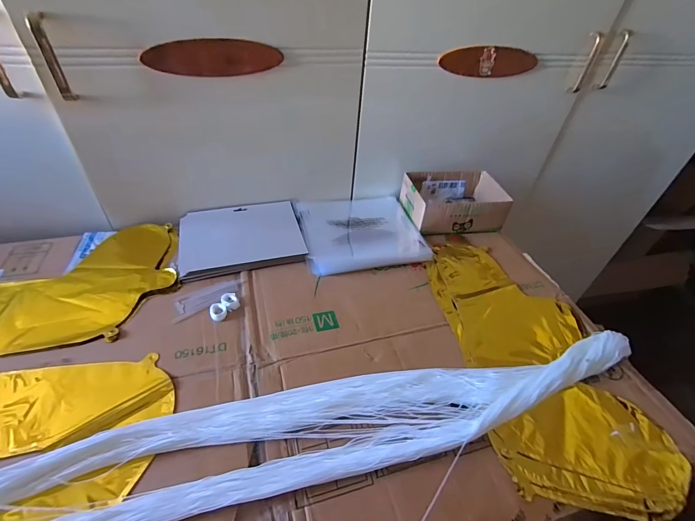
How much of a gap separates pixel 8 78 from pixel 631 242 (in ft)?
6.25

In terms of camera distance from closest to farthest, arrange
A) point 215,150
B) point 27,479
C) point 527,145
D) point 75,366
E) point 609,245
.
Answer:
point 27,479 → point 75,366 → point 215,150 → point 527,145 → point 609,245

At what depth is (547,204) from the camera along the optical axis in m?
1.27

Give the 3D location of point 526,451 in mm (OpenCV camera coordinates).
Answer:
(207, 221, 407)

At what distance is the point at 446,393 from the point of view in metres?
0.44

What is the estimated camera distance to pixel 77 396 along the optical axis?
1.347ft

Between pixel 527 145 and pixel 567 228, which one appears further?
pixel 567 228

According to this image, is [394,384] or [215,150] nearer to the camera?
[394,384]

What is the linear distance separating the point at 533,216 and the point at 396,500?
47.70 inches

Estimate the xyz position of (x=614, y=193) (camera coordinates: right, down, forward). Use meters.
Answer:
(0.861, -0.217, 1.134)

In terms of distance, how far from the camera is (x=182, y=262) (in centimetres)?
58.3

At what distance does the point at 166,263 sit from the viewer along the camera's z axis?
0.58 m

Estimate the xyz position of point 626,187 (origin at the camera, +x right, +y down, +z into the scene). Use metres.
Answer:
(0.878, -0.228, 1.107)

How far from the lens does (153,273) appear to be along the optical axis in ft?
1.81

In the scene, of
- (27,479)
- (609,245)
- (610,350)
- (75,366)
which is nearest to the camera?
(27,479)

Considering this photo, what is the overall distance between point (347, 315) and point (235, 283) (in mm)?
186

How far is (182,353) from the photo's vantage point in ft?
1.52

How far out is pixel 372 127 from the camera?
0.70 meters

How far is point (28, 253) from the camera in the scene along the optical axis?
1.919ft

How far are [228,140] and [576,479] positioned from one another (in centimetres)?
72.7

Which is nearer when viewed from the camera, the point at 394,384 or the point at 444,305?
the point at 394,384

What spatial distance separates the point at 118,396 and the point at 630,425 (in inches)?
24.62

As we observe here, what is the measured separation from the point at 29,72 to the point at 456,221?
2.310 ft
